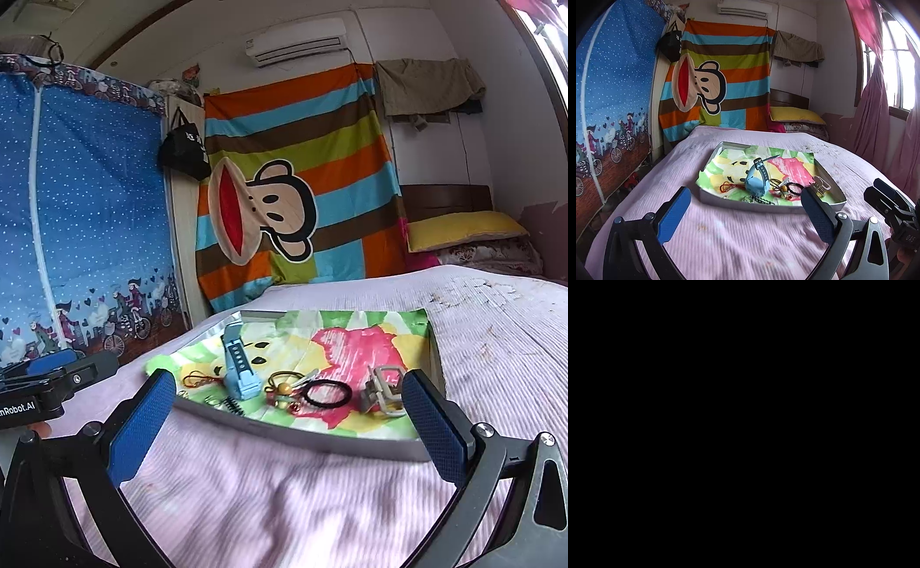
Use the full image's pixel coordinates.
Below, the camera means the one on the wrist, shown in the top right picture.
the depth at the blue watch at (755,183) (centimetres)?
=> 29.2cm.
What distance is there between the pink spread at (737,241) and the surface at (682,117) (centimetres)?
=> 129.0cm.
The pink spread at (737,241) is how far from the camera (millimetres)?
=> 174mm.
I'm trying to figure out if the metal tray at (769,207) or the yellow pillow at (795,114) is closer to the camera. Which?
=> The metal tray.
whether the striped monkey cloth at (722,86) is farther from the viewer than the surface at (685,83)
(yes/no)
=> Yes.
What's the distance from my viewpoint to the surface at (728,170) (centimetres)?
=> 35.3cm.
